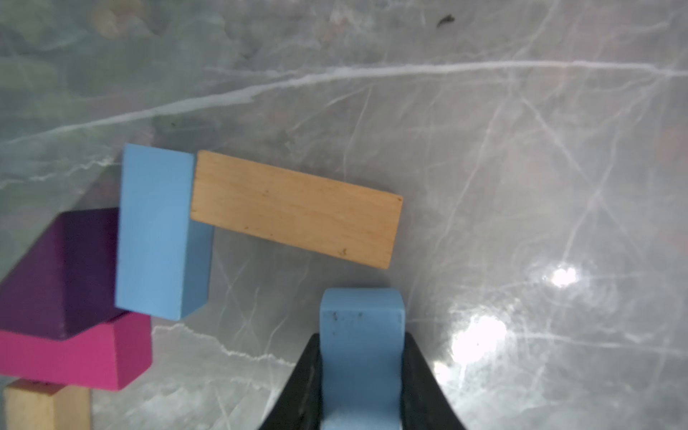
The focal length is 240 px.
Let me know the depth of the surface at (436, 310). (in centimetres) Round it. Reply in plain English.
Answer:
10 cm from the camera.
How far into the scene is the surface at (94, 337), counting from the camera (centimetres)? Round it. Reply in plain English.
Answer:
10 cm, roughly.
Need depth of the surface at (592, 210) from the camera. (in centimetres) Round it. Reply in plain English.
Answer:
About 9 cm from the camera.
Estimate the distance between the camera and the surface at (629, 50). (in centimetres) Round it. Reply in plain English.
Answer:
Around 8 cm.
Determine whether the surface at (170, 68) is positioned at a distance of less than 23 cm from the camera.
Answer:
Yes.
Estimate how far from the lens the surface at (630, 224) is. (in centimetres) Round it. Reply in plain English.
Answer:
Somewhere near 9 cm.
